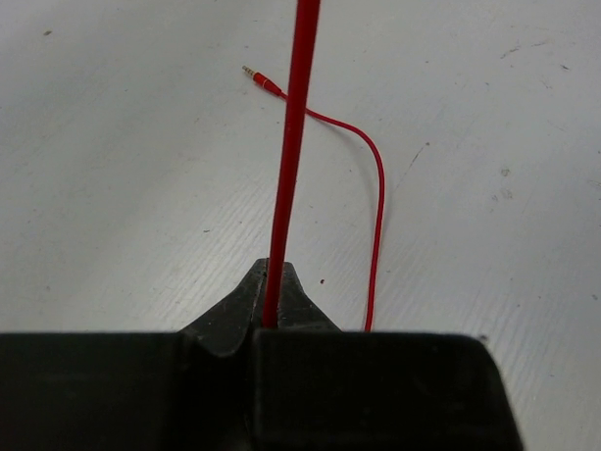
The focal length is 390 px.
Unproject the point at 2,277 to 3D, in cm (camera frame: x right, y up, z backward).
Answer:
(-17.9, -3.2, -22.3)

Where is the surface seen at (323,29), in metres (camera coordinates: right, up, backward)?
(0.018, 0.153, -0.300)

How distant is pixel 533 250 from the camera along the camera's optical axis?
0.21m

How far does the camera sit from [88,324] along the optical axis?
0.681ft

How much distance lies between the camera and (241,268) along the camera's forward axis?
217 mm

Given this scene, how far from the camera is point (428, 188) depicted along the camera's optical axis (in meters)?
0.23

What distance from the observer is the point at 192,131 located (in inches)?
10.38

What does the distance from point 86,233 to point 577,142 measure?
12.11 inches

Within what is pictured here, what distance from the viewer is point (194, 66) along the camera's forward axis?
0.29 metres

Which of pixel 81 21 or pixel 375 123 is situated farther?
pixel 81 21

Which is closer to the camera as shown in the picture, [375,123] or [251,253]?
[251,253]

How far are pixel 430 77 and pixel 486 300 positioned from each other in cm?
15.8

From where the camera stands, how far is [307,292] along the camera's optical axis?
8.18 inches

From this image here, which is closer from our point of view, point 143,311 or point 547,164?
point 143,311

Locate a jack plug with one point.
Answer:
(259,79)

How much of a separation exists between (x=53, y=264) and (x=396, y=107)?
0.786ft

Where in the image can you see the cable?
[294,135]

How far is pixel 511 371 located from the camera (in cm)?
18.4

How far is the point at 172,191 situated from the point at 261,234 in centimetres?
6.7
